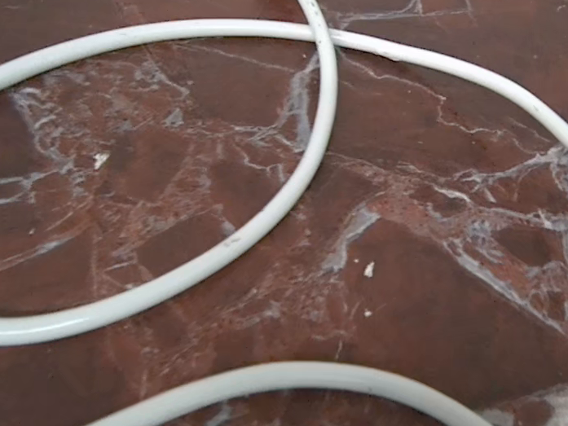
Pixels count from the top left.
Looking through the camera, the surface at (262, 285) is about 7.9 in away.
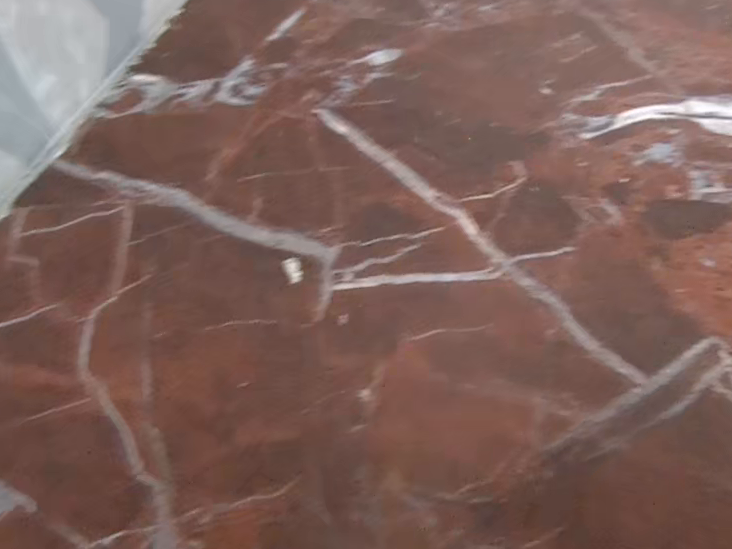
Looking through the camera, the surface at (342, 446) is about 7.0 in away.
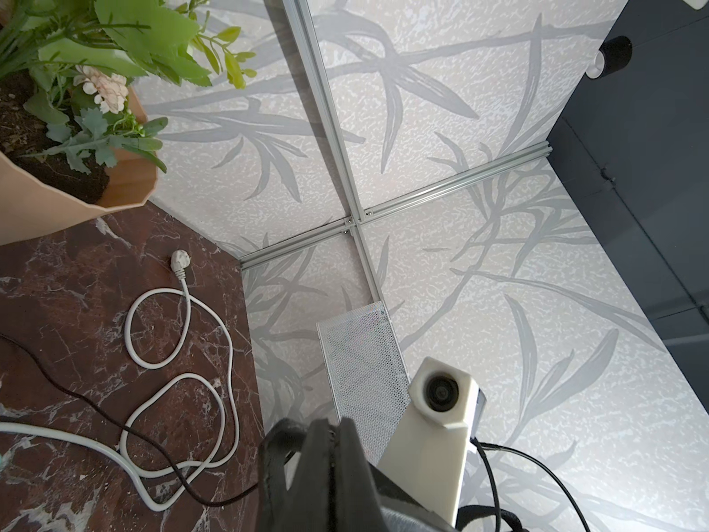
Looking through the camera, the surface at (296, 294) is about 35.4 in away.
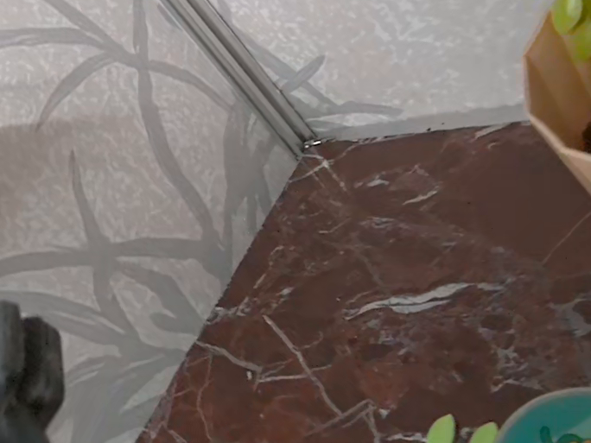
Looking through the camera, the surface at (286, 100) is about 31.5 in away.
